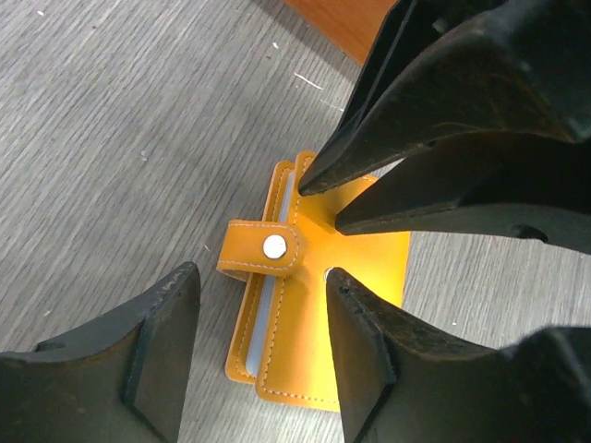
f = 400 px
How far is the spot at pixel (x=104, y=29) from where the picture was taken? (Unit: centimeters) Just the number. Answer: 16.8
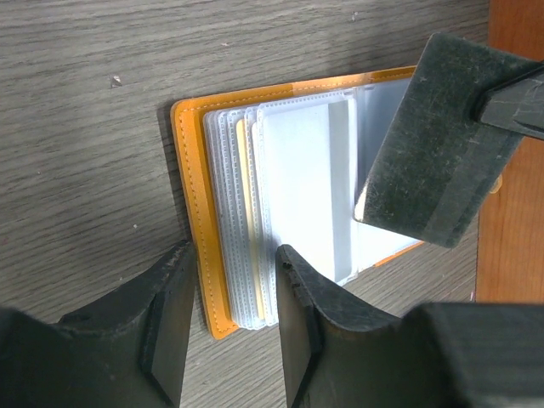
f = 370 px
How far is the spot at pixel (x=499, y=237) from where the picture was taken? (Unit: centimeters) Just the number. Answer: 28.1
